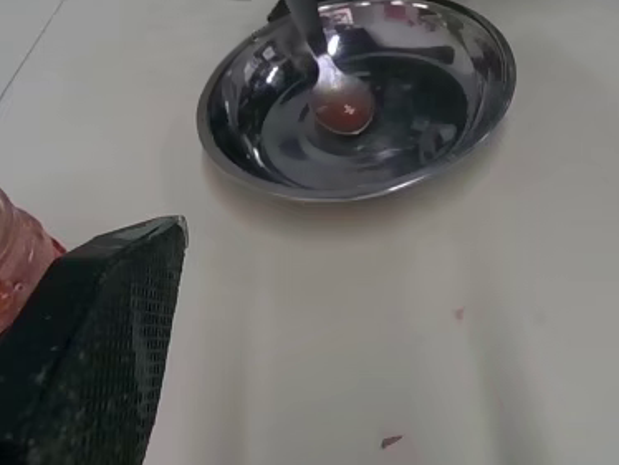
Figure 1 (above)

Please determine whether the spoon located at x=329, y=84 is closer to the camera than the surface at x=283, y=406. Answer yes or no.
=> no
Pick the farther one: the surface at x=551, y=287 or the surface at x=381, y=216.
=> the surface at x=381, y=216
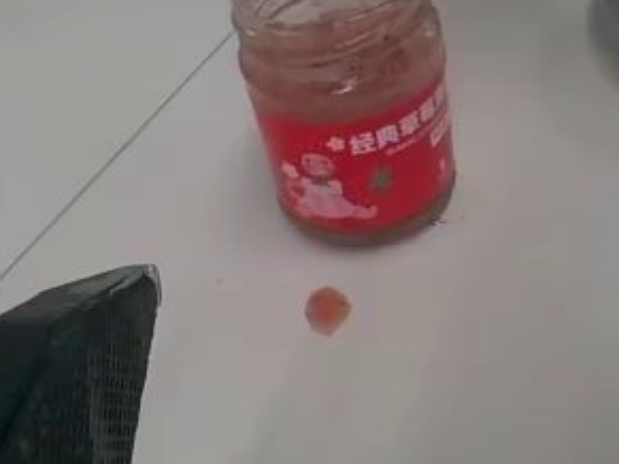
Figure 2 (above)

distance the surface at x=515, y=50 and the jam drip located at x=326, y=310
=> about 0.139 meters
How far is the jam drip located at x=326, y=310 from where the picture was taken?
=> about 0.248 meters
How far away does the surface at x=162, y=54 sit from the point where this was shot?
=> about 0.363 meters
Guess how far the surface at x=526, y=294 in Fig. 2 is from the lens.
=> about 0.237 meters
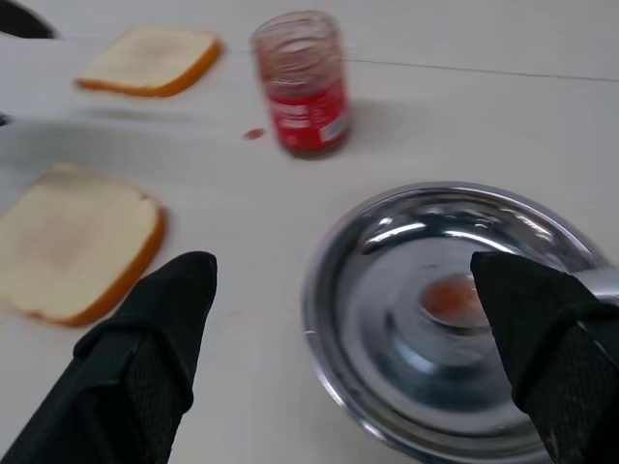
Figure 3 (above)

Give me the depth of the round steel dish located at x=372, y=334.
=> about 0.195 meters
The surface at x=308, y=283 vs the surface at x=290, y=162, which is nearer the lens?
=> the surface at x=308, y=283
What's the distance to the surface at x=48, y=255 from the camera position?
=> about 0.262 meters
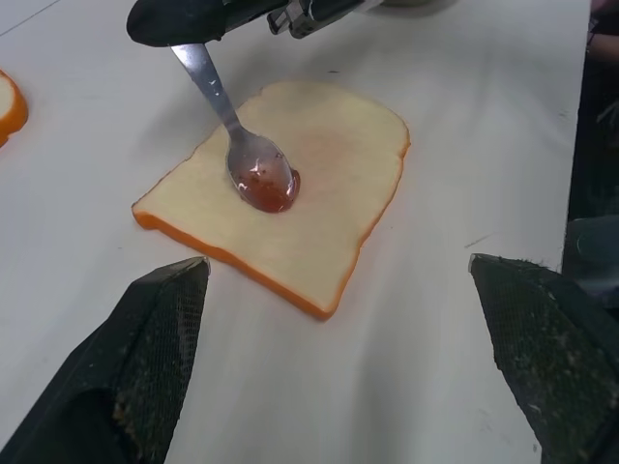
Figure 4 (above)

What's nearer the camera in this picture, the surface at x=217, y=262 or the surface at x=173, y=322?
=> the surface at x=173, y=322
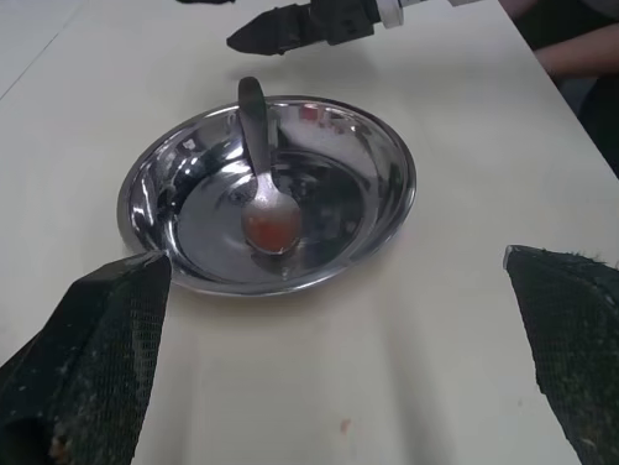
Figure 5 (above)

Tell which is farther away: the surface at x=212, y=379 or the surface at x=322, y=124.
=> the surface at x=322, y=124
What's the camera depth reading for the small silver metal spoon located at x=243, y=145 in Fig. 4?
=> about 0.185 meters
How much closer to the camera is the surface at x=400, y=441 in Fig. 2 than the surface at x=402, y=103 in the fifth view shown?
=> 0.097 meters
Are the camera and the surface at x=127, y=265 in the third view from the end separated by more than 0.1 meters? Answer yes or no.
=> yes
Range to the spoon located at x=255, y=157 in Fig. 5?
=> about 0.243 meters
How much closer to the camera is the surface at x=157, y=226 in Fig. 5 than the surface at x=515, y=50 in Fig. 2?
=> 0.093 meters
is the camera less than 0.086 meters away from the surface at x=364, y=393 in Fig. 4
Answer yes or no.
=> no
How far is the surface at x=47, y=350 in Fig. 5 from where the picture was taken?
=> about 0.062 meters
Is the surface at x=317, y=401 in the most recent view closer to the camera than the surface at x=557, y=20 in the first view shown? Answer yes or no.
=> yes
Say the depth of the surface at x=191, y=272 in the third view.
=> about 0.087 meters
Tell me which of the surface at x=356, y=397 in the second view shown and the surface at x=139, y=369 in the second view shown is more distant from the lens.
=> the surface at x=356, y=397 in the second view shown
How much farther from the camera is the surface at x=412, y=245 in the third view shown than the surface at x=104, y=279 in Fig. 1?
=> 0.146 meters
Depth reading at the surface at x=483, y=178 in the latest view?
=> about 0.255 meters
